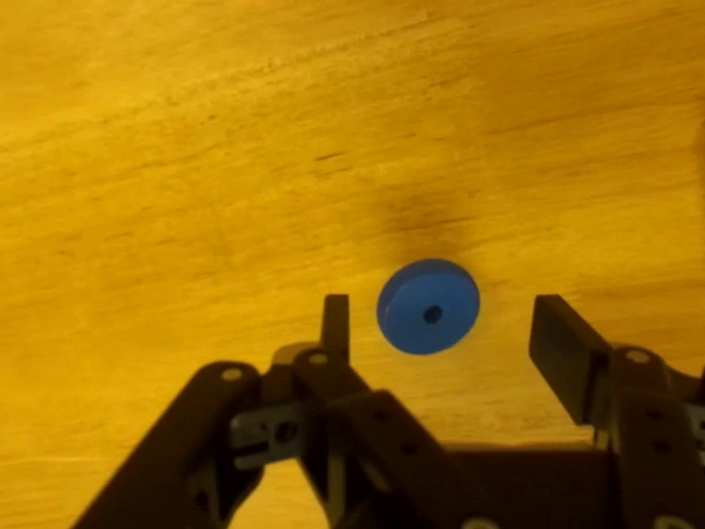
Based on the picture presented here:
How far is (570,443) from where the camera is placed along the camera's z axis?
0.229 metres

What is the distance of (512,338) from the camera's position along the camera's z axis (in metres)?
0.218

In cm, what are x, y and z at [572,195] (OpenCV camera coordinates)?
(8.1, -2.6, 19.9)

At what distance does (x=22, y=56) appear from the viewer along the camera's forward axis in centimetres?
21.3

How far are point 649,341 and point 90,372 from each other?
24.4 centimetres

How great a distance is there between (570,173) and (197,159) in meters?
0.143

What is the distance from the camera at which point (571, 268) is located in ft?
0.678

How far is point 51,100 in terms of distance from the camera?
0.216 m

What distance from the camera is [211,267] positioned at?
22.8 cm

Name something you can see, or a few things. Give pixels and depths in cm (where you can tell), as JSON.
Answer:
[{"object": "blue ring", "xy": [424, 297]}, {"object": "tabletop", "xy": [101, 221], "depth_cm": 22.9}]

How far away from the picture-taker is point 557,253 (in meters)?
0.206

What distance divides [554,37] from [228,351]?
0.586 feet

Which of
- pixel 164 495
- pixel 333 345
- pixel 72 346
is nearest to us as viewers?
pixel 164 495

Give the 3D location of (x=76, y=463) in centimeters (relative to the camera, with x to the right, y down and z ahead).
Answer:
(-13.9, 10.0, 27.1)

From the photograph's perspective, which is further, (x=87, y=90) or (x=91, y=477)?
(x=91, y=477)

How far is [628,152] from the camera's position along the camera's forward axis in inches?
7.56

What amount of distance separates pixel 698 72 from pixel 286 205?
15.2 cm

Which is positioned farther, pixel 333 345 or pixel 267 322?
pixel 267 322
